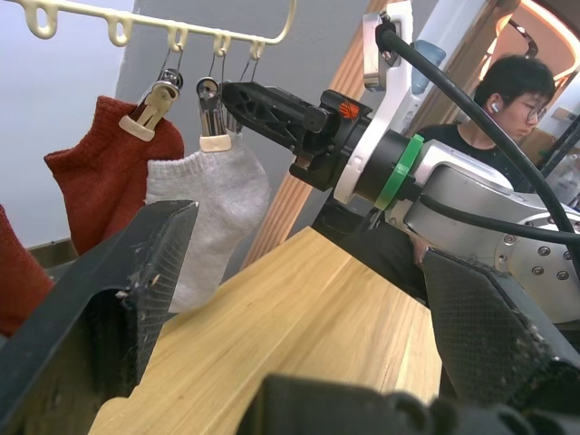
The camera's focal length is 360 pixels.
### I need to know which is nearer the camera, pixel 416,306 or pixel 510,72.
Pixel 416,306

